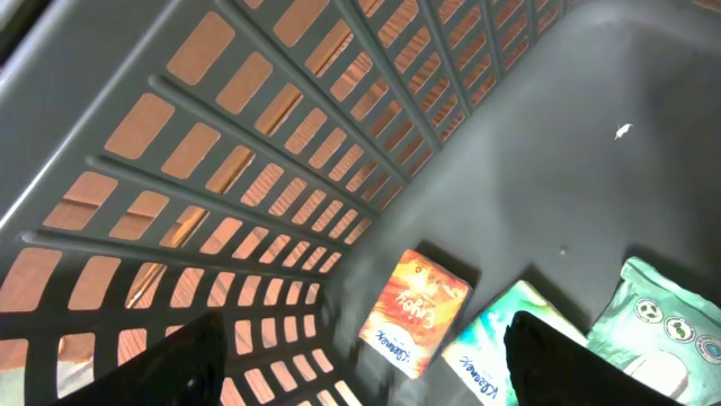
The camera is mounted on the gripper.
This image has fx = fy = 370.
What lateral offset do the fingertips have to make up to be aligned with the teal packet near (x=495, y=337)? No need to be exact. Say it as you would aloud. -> Eight centimetres right.
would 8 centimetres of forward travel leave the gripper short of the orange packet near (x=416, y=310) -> Yes.
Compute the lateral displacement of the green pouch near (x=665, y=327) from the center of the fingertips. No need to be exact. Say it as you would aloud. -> Sixteen centimetres right.
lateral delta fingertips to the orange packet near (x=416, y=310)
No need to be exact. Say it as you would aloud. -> Four centimetres right.
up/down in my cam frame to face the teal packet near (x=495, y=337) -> Down.
